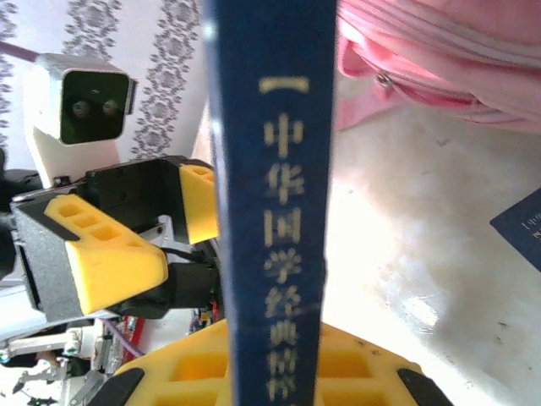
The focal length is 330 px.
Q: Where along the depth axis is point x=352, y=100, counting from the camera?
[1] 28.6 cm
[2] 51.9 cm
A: [1]
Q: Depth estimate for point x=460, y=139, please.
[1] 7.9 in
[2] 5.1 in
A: [1]
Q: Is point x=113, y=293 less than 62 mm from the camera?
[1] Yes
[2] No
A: [2]
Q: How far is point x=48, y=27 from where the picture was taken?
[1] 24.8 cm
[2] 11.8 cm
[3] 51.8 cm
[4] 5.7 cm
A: [3]
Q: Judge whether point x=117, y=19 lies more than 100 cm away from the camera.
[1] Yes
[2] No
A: [2]
